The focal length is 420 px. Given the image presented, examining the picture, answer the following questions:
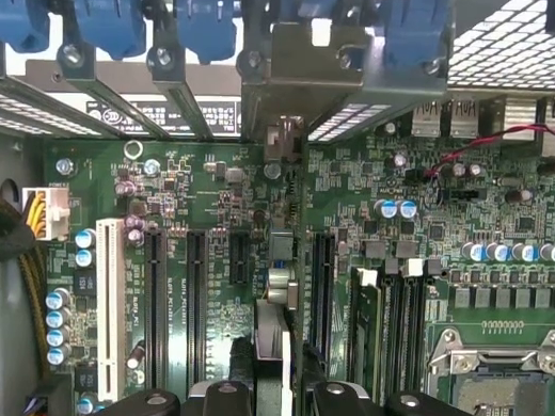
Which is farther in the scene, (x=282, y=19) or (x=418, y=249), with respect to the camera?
(x=418, y=249)

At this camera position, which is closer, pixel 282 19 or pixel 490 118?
pixel 282 19

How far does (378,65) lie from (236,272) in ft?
0.43

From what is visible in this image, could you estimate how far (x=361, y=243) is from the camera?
21.0cm

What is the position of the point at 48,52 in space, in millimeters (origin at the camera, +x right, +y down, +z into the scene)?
(-50, -34, 90)

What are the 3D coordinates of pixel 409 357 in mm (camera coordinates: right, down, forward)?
(67, 76, 213)

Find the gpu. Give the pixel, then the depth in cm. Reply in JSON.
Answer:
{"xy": [272, 338], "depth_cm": 13.6}

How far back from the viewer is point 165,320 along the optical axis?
20.2cm

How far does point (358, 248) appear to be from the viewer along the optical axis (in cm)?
21.0

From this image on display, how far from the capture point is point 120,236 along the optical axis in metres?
0.19

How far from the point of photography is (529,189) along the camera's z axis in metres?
0.22

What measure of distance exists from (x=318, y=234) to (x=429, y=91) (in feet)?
0.37

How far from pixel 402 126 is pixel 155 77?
0.13 m

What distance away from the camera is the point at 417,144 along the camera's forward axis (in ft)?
0.68

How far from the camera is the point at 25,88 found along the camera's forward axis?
0.10 m

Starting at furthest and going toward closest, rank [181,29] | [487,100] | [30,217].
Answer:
[487,100] → [30,217] → [181,29]

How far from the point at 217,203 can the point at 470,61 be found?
12.0 cm

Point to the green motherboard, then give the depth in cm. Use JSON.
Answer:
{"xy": [202, 178], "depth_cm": 20.2}

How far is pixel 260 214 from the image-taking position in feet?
0.67
